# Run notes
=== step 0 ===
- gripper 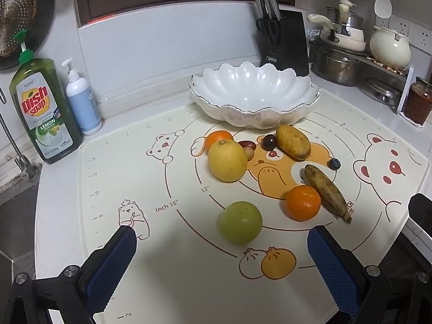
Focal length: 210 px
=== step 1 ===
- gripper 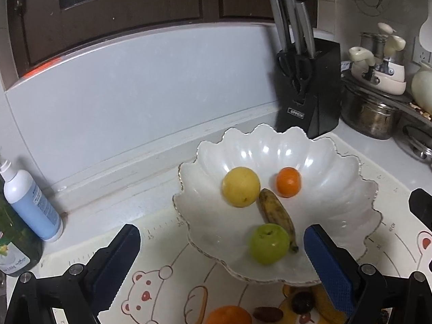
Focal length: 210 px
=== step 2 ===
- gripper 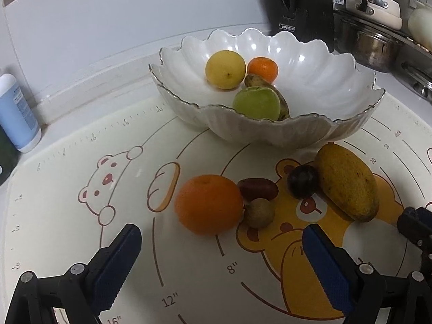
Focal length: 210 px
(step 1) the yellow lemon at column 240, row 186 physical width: 55 millimetres.
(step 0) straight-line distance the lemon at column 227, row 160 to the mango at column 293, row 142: 126 millimetres.
